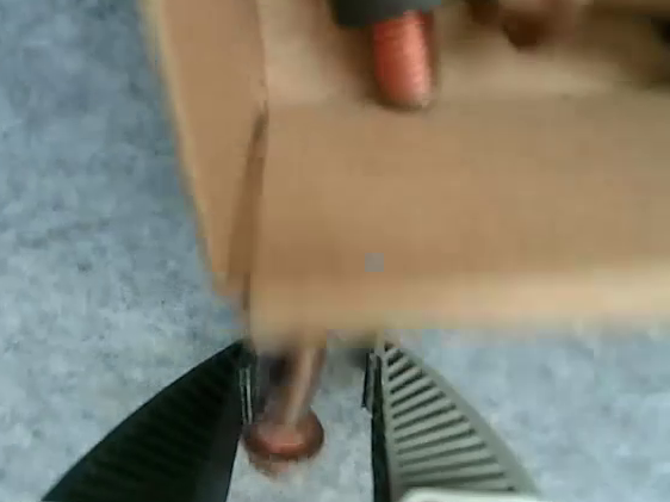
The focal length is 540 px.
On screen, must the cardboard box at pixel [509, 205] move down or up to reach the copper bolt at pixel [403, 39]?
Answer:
up
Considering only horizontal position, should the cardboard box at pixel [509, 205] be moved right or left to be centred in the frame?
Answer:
left
